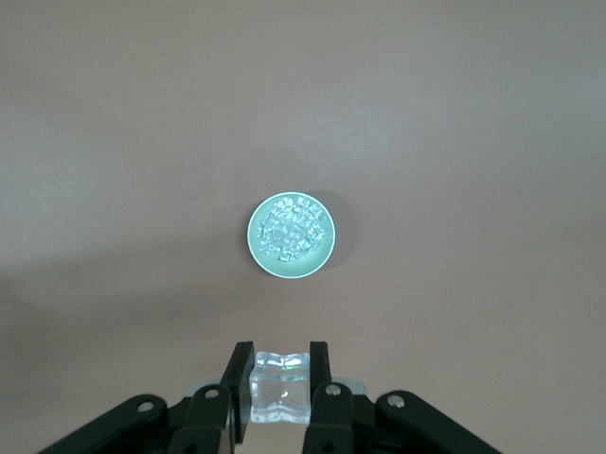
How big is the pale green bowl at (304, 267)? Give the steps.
Real size ~ 13.6 cm
Edges: (247, 235), (335, 235)
Size in pixels = 335 - 247 = 88 px
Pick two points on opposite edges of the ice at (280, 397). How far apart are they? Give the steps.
Real size ~ 2.6 cm
Edges: (280, 355), (280, 421)
Size in pixels = 421 - 355 = 66 px
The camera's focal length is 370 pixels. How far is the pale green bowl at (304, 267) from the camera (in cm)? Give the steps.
Distance from the camera = focal length * real size / size in pixels = 370 * 13.6 / 88 = 57.2 cm
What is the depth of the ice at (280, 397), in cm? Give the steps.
Distance from the camera = focal length * real size / size in pixels = 370 * 2.6 / 66 = 14.6 cm
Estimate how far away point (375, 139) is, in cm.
60.0
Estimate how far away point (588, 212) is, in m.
0.629
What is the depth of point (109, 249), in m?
0.609
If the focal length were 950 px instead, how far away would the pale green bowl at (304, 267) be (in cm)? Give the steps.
Distance from the camera = focal length * real size / size in pixels = 950 * 13.6 / 88 = 146.8 cm
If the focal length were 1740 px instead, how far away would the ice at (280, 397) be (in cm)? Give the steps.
Distance from the camera = focal length * real size / size in pixels = 1740 * 2.6 / 66 = 68.5 cm
